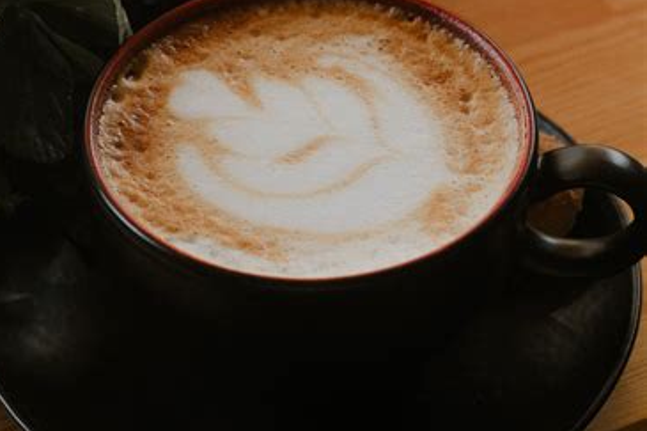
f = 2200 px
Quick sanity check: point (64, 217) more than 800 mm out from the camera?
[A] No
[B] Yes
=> A
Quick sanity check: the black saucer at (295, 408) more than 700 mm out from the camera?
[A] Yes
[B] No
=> B
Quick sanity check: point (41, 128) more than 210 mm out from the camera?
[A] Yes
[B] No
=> A
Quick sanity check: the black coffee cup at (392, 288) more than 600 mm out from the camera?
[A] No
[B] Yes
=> A
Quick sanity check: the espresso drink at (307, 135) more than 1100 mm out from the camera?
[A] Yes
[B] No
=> B
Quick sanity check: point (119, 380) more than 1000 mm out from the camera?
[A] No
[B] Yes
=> A
